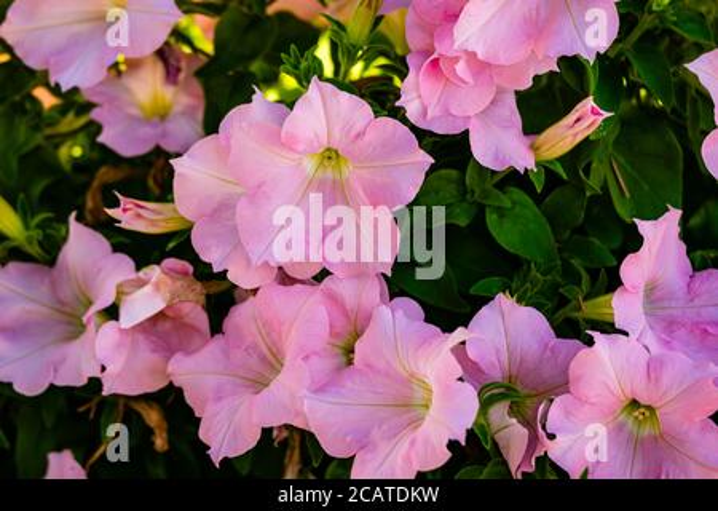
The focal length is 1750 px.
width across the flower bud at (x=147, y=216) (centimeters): 1
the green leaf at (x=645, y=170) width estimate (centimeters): 3
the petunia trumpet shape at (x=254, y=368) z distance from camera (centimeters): 65
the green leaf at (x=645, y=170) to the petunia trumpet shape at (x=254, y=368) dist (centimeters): 17
